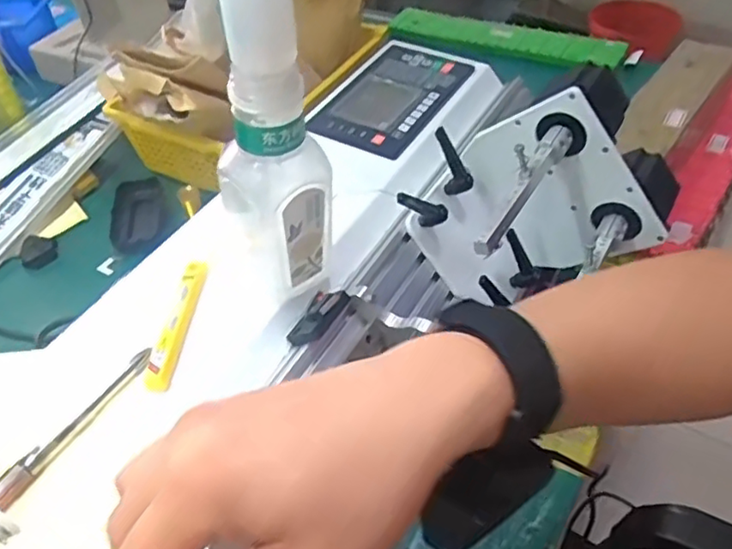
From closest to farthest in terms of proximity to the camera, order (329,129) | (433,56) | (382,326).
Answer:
(382,326)
(329,129)
(433,56)

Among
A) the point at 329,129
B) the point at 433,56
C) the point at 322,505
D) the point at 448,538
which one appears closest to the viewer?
the point at 322,505

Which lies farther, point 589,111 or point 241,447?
point 589,111

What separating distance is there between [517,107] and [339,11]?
24.5 centimetres

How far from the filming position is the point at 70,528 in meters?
0.328

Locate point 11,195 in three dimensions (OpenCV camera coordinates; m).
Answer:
(-0.395, -0.089, 0.680)

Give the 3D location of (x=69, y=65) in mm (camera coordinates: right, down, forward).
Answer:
(-411, -290, 850)

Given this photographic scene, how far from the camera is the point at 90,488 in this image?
1.120 feet

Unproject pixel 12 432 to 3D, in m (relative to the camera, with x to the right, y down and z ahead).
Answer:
(-0.209, 0.094, 0.361)

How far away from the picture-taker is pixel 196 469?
0.699 feet

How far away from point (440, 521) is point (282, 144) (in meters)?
0.207

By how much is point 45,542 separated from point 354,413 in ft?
0.667

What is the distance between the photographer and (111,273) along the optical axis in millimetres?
648

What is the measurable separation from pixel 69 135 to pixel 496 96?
0.489m

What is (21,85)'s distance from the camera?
78.0 cm

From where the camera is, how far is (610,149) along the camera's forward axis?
0.456 metres

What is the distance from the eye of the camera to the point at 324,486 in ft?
0.701

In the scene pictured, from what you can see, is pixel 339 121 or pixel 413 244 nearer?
pixel 413 244

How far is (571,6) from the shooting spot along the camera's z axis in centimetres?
223.7

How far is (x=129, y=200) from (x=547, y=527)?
1.759 feet

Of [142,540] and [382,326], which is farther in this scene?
[382,326]

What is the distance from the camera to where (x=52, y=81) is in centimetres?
89.2

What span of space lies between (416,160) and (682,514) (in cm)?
38.0
